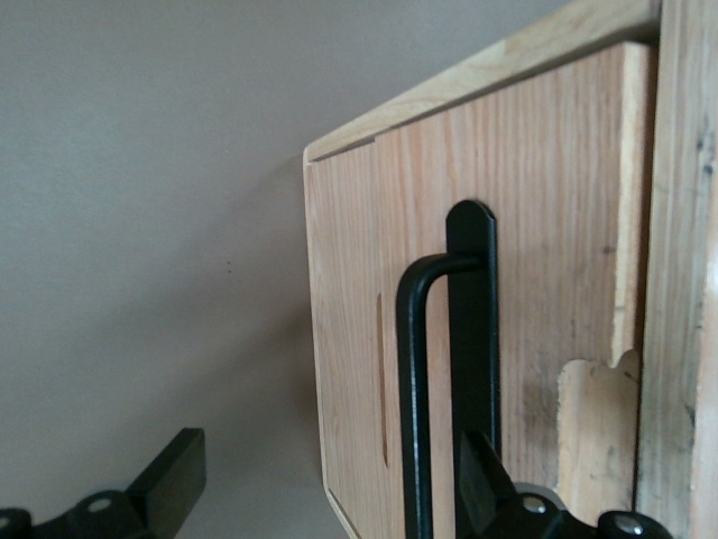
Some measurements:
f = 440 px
Quick one: lateral offset from the jaws to the shut top drawer at <470, 337>? Answer in centimetres.
right by 5.5
depth from camera for the shut top drawer at <470, 337>
Answer in centimetres.
17.3
